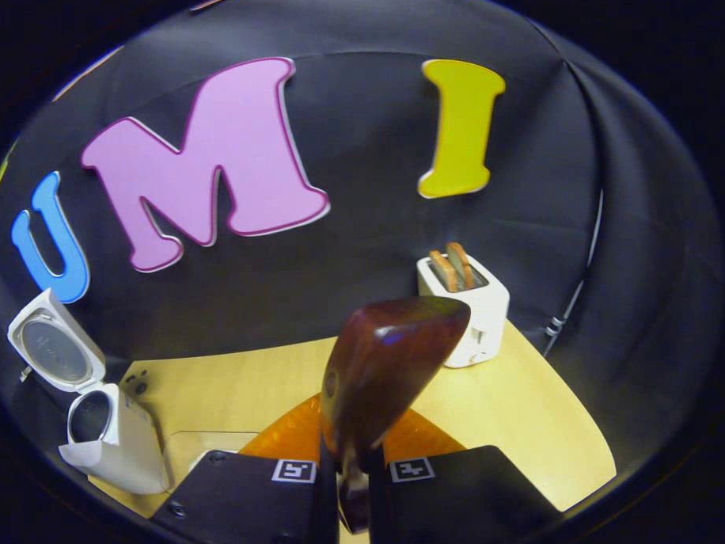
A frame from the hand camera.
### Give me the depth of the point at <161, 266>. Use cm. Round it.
About 34 cm.

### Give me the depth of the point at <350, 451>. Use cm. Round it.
About 7 cm.

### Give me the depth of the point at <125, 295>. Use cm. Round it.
About 34 cm.

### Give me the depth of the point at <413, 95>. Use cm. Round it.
About 28 cm.

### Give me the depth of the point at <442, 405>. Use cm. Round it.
About 37 cm.

